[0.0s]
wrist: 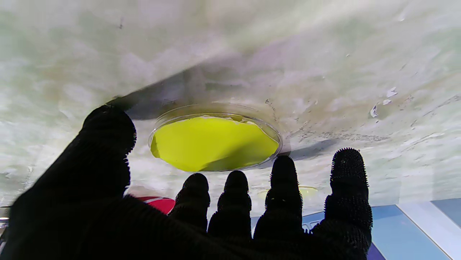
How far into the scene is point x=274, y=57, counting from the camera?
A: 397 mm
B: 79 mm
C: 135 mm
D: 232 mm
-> B
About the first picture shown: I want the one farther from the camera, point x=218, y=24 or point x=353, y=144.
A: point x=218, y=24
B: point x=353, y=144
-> B
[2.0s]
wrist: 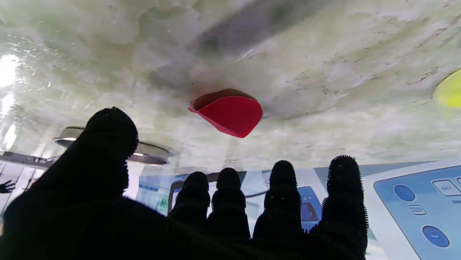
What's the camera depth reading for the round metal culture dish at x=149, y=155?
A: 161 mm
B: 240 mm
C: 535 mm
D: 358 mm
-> D
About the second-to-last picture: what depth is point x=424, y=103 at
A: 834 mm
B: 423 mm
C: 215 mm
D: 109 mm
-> D
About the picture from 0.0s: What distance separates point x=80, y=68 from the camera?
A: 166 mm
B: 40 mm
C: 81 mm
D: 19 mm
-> C
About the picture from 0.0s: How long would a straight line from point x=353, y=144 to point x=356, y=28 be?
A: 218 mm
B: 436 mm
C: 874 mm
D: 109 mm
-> D
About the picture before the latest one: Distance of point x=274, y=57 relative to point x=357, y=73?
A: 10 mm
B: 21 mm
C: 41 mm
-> C
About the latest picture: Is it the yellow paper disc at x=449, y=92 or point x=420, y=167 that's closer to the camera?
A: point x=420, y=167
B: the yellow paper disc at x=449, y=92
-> B
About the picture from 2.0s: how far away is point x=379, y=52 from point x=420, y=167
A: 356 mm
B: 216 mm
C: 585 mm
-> A
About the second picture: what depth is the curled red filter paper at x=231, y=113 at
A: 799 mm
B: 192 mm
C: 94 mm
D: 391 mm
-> B
